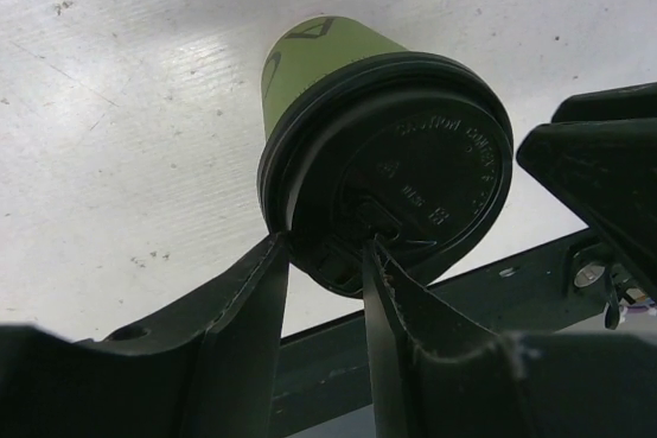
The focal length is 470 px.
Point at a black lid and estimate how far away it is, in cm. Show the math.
Pixel: (393, 148)
Edge pixels: (292, 250), (487, 87)
Apparent size = √((487 - 292)² + (250 - 87)²) = 254 px
Physical size ≈ 7.8 cm
Distance from the camera = focal length × physical size / apparent size = 470 × 7.8 / 254 = 14.4 cm
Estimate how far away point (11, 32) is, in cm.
19.7
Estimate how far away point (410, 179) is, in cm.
14.1
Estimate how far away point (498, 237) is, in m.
0.36
